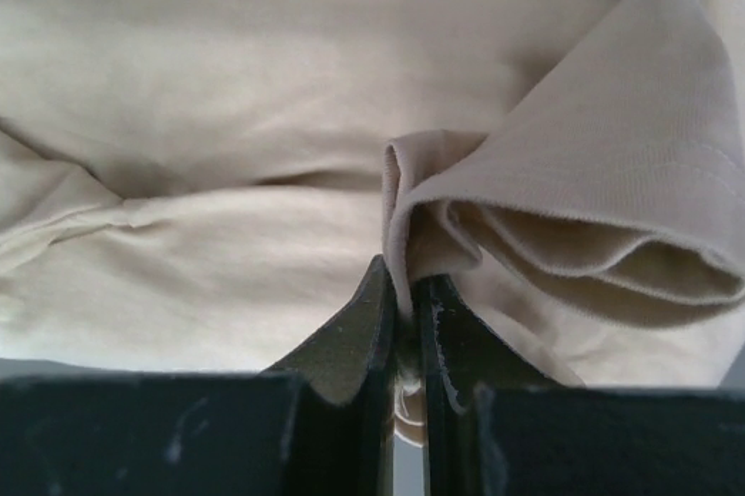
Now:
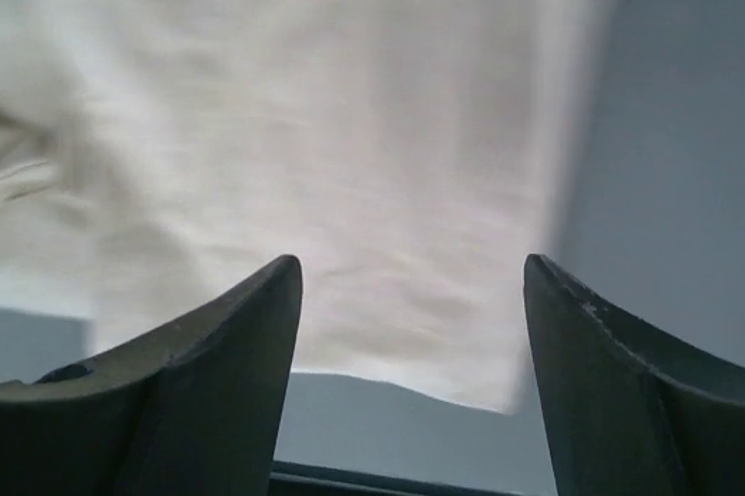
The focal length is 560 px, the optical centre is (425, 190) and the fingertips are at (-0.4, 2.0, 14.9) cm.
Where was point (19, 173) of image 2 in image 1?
[66, 220]
